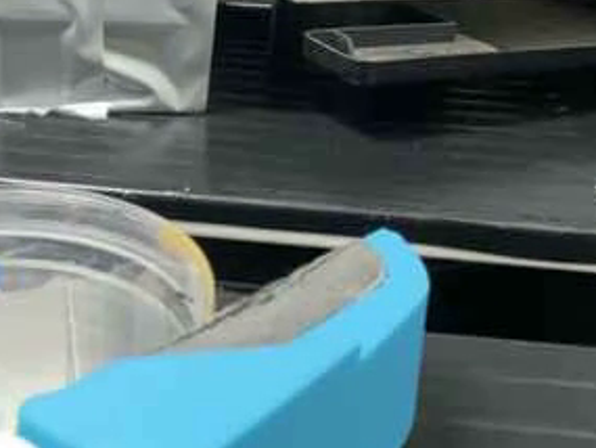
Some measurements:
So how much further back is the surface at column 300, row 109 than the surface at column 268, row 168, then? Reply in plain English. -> Roughly 5.1cm farther from the camera.
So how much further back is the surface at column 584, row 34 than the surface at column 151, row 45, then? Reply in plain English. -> Roughly 9.6cm farther from the camera.
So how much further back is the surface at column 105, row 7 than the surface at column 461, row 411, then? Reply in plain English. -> Roughly 13.0cm farther from the camera.
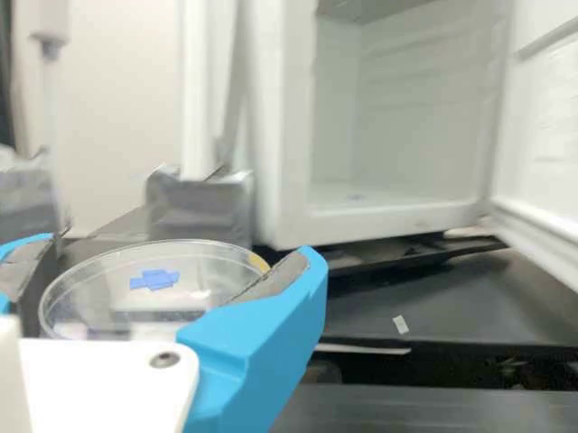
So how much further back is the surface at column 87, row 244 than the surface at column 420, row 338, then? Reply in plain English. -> Roughly 22.4cm farther from the camera.
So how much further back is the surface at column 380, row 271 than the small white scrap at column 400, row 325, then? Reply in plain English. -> Roughly 12.1cm farther from the camera.
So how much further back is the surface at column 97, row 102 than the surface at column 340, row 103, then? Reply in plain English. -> Roughly 31.4cm farther from the camera.
